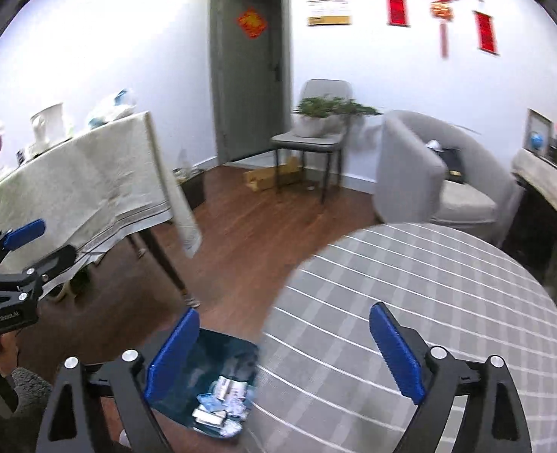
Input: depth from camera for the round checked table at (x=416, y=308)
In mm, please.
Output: That's 219 mm.
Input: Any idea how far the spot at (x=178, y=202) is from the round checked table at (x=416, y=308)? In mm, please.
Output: roughly 583 mm
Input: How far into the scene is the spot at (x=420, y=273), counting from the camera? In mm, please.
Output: Estimated at 264 mm.
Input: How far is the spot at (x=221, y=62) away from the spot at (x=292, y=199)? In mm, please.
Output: Estimated: 1606 mm.
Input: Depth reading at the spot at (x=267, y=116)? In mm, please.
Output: Roughly 2516 mm.
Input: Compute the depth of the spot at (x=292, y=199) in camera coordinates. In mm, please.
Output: Its depth is about 1600 mm.
